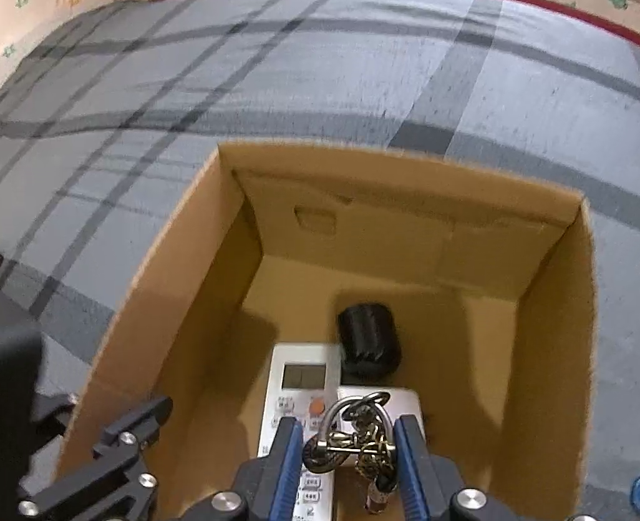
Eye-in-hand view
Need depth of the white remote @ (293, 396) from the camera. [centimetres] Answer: 22.9
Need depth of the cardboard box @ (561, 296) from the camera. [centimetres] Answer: 17.5
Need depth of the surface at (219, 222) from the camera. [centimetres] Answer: 23.5
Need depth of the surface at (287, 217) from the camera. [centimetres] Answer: 27.0
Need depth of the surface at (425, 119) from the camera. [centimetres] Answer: 39.4
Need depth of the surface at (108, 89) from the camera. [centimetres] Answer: 62.3
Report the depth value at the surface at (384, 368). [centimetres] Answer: 22.5
